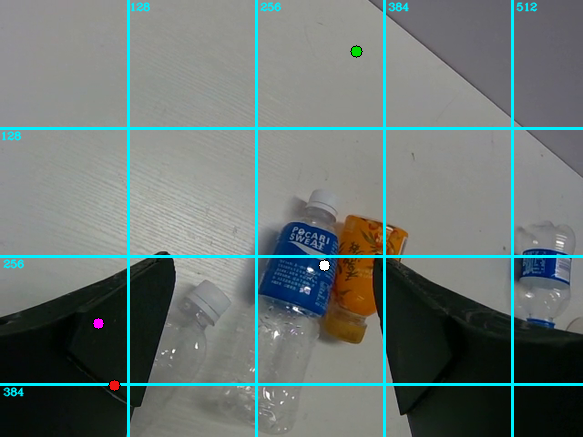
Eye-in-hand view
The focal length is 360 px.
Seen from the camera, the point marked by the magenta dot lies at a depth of 9.1 cm.
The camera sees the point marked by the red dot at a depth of 10.0 cm.
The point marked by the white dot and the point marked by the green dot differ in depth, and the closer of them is the point marked by the white dot.
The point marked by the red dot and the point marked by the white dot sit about 21.9 cm from each other.
